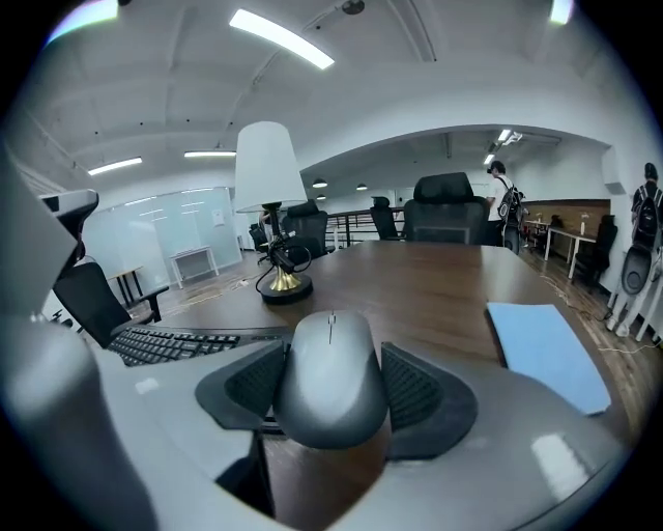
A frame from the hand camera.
Operator: What's the distance to pixel (x=324, y=258) from the camera position? Round it.
Robot: That's 67 centimetres.
Operator: Camera-to-lamp located at (x=267, y=177) range? Round it.
Robot: 25 centimetres, roughly.
Operator: Check which of pixel (x=238, y=325) and pixel (x=223, y=247) is farther from the camera.
Robot: Pixel (x=223, y=247) is further.
Operator: How far away from the viewer does pixel (x=420, y=133) sit? Round it.
Robot: Around 179 centimetres.
Operator: Need to know the nearer one: pixel (x=420, y=132) or pixel (x=195, y=260).
Robot: Closer: pixel (x=420, y=132)
Operator: Determine whether pixel (x=234, y=257) is positioned at a distance of less than 200 centimetres from the camera. Yes or no?
Robot: No
